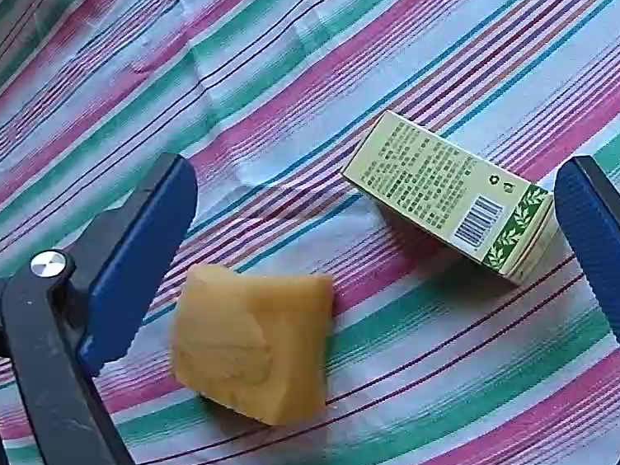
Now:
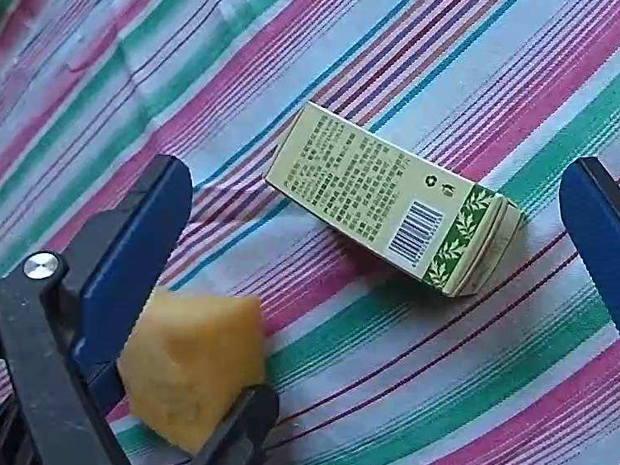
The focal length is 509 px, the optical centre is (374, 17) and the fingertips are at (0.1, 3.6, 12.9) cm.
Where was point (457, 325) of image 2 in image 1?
[499, 314]
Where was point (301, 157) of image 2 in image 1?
[378, 156]
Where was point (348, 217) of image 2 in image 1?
[419, 208]
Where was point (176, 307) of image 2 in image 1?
[244, 285]
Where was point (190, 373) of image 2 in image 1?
[269, 336]
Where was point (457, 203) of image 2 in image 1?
[516, 198]
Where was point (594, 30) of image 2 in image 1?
out of view
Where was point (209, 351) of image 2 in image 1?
[289, 318]
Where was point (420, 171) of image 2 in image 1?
[485, 172]
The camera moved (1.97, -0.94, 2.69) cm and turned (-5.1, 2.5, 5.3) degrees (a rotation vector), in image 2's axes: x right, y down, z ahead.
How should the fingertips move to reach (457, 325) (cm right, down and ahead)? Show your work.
In image 1: (499, 314)
Lens distortion: significant, but it mostly cancels in the depth
With the camera's turn undone = (499, 314) rotated by (5.1, -2.5, -5.3) degrees = (494, 243)
Disparity in y = 243 - 325 = -82 px
Pixels from centre = 243 - 17 = 226 px
Depth = (focal length * move down - pixels from centre * move ahead) / disparity = (509 * (-0.94) - 226 * 2.69) / (-82) = (-478.46 - 607.94) / (-82) = -1086.4 / (-82) = 13.2 cm
Right of the camera ≈ 2.5 cm
Down from the camera ≈ 9.3 cm
Offset = (right, down, depth) - fingertips = (2.5, 9.3, 13.2) - (0.1, 3.6, 12.9) = (2.4, 5.7, 0.3) cm
Between the fingers? no
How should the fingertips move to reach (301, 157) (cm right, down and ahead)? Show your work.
In image 1: (378, 156)
Lens distortion: small
With the camera's turn undone = (378, 156) rotated by (5.1, -2.5, -5.3) degrees = (366, 108)
Disparity in x = 366 - 301 = 65 px
Pixels from centre = 366 - 374 = -8 px
Depth = (focal length * move right - pixels from centre * move ahead) / disparity = (509 * 1.97 - (-8) * 2.69) / 65 = (1002.73 - (-21.52)) / 65 = 1024.25 / 65 = 15.8 cm
Right of the camera ≈ -2.3 cm
Down from the camera ≈ 4.5 cm
Offset = (right, down, depth) - fingertips = (-2.3, 4.5, 15.8) - (0.1, 3.6, 12.9) = (-2.4, 0.9, 2.9) cm
Between the fingers? no
